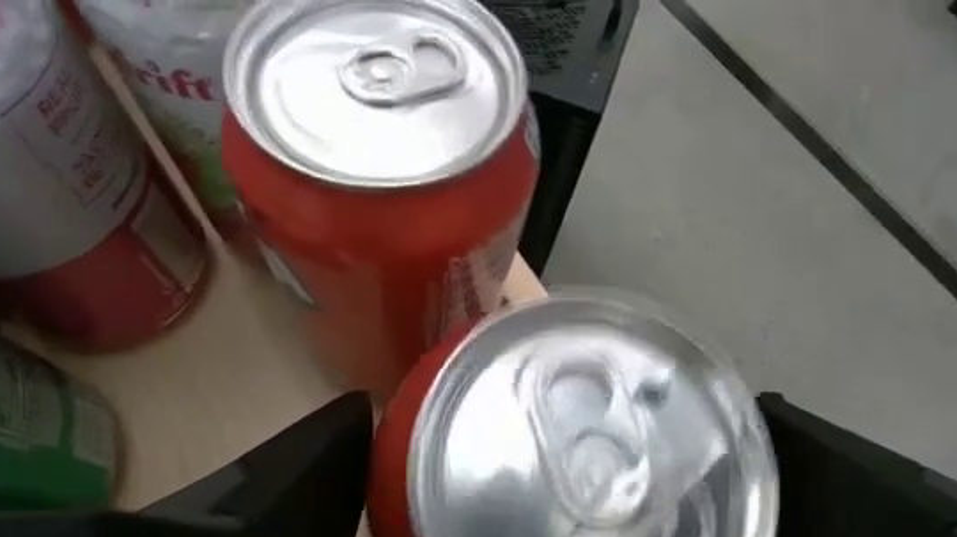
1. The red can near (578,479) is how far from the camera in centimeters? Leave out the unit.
7.9
